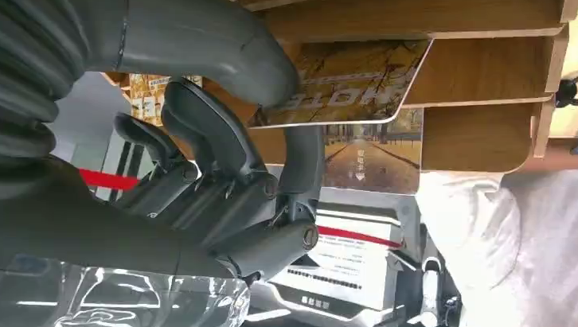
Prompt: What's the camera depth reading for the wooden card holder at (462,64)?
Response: 13.2 cm.

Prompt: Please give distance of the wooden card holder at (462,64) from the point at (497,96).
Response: 1.9 cm.

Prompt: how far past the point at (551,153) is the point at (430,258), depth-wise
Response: 144.7 cm.

